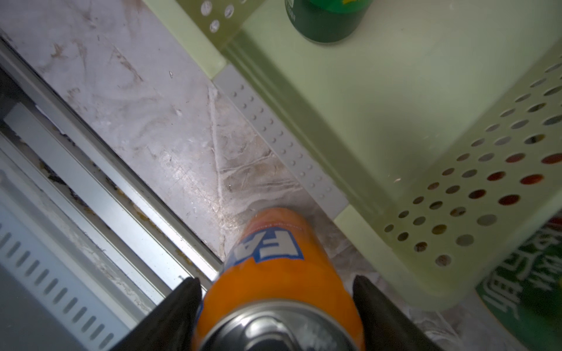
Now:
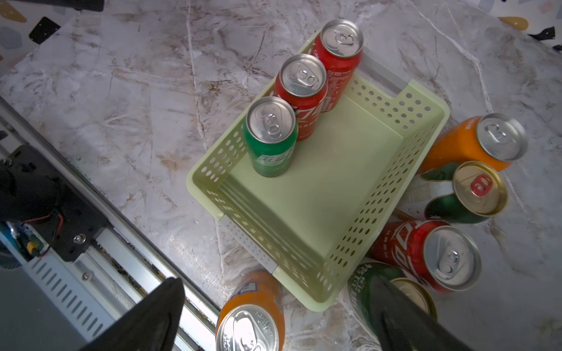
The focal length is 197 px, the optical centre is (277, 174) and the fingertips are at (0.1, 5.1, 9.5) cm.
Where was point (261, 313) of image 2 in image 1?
[320, 332]
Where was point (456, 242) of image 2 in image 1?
out of view
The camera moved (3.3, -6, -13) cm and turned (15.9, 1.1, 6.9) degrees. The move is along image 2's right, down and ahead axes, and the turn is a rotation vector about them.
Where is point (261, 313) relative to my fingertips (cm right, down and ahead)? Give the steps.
Match in image 1: (320, 332)
Lens distortion: small
Without the rotation = (320, 332) rotated by (-15.9, -1.1, -6.9) degrees = (359, 440)
Parallax in y = 440 - 313 = 127 px
Pixels from centre = 440 - 174 = 266 px
Depth = (focal length * move down - pixels from centre * move ahead) / parallax = (197 * (-6) - 266 * (-13)) / 127 = (-1182 - (-3458)) / 127 = 2276 / 127 = 17.9 cm
Right of the camera ~ -1.4 cm
Down from the camera ~ 11.8 cm
From the fingertips = (right, down, depth) - fingertips = (-1.4, 11.8, 17.9) - (0.1, 5.1, 9.5) = (-1.5, 6.7, 8.4) cm
Between the fingers? no
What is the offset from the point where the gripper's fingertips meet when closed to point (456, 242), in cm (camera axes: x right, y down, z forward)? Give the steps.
Match in image 1: out of view, so can't triangulate
Depth ~ 19.3 cm
Right of the camera ~ 17.6 cm
Down from the camera ~ 6.2 cm
From the fingertips = (right, down, depth) - fingertips = (17.6, 6.2, 19.3) - (0.1, 5.1, 9.5) = (17.5, 1.1, 9.8) cm
Between the fingers? no
